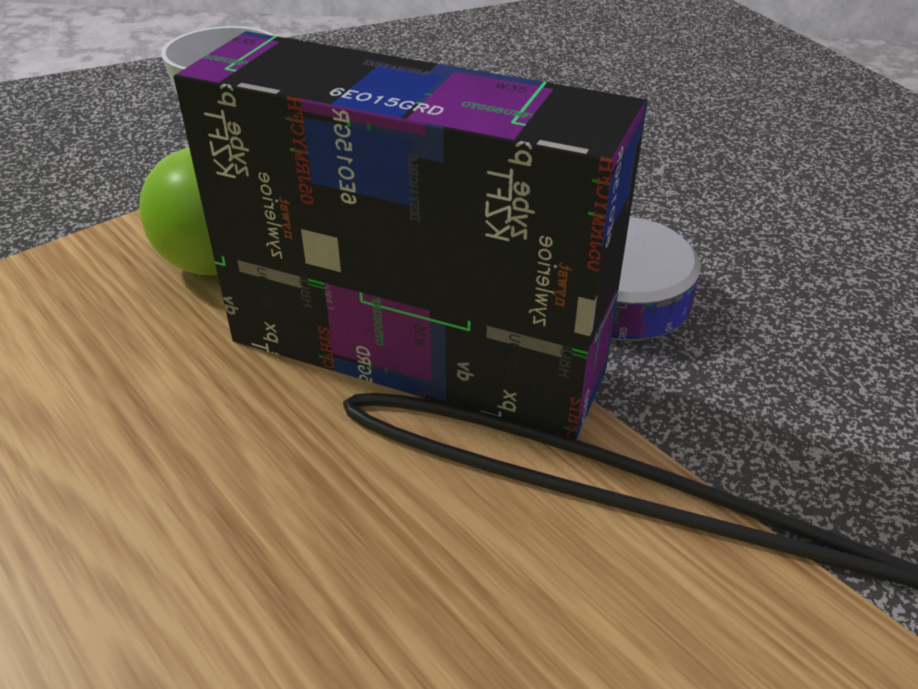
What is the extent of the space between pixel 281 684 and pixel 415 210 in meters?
0.20

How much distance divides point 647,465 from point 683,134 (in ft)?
1.19

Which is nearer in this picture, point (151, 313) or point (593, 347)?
point (593, 347)

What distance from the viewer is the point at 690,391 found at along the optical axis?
17.92 inches

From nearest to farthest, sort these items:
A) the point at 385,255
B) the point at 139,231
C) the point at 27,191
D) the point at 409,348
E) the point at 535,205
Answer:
the point at 535,205, the point at 385,255, the point at 409,348, the point at 139,231, the point at 27,191

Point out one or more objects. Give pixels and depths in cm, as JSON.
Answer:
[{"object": "box", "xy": [416, 220], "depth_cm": 37.8}]

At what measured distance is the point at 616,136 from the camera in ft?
1.11

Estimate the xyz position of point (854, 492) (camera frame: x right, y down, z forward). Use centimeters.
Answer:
(18.7, 7.0, 40.3)

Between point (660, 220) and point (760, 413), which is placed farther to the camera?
point (660, 220)

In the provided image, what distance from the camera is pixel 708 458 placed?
1.375ft

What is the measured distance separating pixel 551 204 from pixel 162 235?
0.25 metres

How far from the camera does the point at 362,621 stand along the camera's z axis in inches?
13.79

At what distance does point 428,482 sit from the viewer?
40.6 centimetres

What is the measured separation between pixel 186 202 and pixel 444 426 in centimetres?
19.5

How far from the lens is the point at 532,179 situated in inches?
13.46

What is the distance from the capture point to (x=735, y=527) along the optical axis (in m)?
0.38

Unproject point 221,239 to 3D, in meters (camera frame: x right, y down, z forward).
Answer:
(-0.121, -0.054, 0.435)

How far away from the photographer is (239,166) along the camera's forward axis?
1.310ft
